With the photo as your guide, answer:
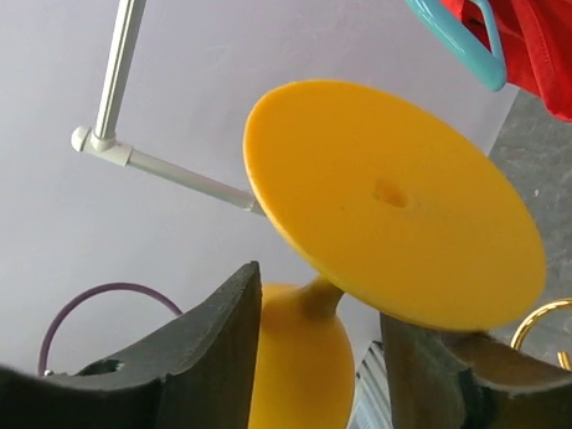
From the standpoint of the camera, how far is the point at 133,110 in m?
0.749

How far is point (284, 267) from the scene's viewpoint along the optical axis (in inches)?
33.73

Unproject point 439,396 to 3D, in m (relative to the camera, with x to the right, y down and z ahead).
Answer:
(0.023, 0.027, 0.070)

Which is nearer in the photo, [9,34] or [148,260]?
[9,34]

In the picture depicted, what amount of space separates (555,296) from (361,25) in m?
0.495

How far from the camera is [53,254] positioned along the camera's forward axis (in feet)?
2.594

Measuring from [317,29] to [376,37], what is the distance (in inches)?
3.90

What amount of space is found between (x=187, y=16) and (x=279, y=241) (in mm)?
380

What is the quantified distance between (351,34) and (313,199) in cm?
72.4

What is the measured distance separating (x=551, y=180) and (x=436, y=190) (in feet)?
1.945

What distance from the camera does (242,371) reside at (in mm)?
110

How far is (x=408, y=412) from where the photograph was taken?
0.312ft

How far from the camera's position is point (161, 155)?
774 millimetres

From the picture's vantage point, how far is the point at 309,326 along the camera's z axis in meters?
0.150

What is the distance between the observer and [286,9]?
0.741 meters

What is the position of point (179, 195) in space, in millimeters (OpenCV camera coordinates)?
(-170, -31, 794)

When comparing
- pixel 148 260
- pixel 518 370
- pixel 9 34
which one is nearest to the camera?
pixel 518 370

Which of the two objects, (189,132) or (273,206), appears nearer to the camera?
(273,206)

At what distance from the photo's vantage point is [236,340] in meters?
0.104

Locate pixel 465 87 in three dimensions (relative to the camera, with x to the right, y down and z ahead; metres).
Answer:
(0.312, -0.221, 0.821)

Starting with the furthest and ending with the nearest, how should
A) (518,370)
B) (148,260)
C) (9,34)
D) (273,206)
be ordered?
(148,260)
(9,34)
(273,206)
(518,370)

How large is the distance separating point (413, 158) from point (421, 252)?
3.4 centimetres

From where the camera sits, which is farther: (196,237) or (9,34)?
(196,237)
